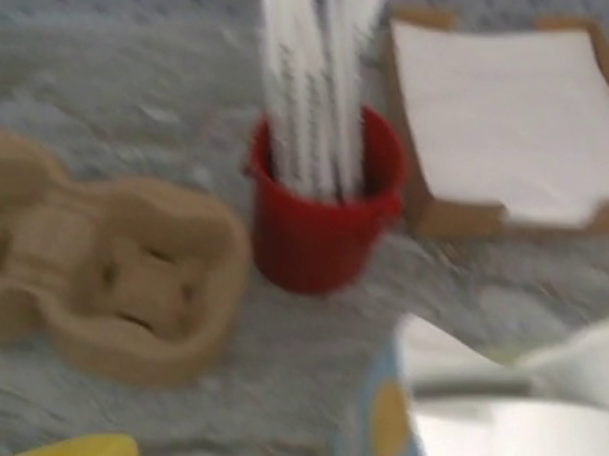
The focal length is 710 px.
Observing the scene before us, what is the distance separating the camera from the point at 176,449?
46.3 cm

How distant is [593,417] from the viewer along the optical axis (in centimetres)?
30.1

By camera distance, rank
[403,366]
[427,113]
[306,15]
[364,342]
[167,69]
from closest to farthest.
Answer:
1. [403,366]
2. [306,15]
3. [364,342]
4. [427,113]
5. [167,69]

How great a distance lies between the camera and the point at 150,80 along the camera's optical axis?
2.043 ft

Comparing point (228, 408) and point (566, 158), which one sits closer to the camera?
point (228, 408)

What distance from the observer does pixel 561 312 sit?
541 mm

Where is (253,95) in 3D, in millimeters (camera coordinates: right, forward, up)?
(-43, 626, 116)

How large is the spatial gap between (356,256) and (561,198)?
181 mm

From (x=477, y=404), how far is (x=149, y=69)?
445mm

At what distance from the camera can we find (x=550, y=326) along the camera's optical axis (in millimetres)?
534

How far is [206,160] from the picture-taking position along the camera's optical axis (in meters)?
0.585

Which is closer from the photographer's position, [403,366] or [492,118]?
[403,366]

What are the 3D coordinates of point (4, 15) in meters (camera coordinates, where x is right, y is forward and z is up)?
(-0.259, 0.648, 0.186)

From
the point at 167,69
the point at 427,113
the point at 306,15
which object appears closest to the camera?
the point at 306,15

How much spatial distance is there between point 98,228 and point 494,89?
14.07 inches

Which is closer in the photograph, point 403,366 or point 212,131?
point 403,366

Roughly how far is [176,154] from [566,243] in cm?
33.0

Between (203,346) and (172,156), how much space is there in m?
0.222

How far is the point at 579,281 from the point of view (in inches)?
21.99

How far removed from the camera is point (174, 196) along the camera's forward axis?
1.444 ft

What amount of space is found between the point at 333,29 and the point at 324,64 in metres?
0.023

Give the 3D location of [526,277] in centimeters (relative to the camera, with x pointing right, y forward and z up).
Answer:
(17.9, 55.5, -4.0)

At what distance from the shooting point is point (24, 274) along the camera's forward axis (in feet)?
1.334
